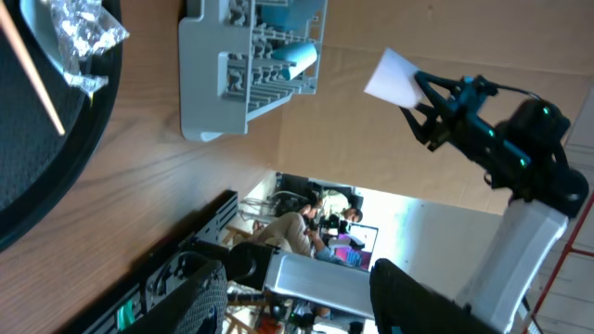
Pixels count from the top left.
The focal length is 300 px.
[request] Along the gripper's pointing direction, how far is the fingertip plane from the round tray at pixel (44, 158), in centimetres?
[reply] 16.1 centimetres
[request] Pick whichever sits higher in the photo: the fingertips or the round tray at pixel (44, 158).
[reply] the round tray at pixel (44, 158)
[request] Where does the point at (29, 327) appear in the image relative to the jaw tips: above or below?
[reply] below
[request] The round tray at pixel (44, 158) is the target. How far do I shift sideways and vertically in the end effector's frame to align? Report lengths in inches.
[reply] 8.6 inches left, 1.3 inches down
